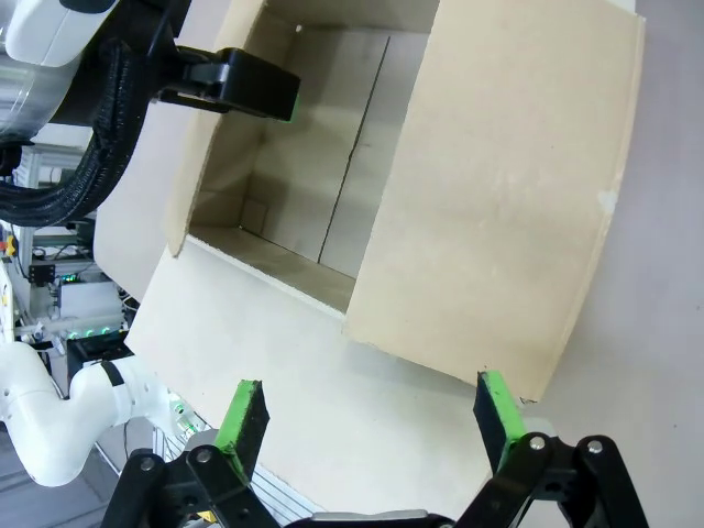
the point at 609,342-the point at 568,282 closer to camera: point at 568,282
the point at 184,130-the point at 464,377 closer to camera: point at 464,377
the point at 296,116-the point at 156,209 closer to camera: point at 296,116
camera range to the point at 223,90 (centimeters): 17.0
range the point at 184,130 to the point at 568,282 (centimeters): 51.4
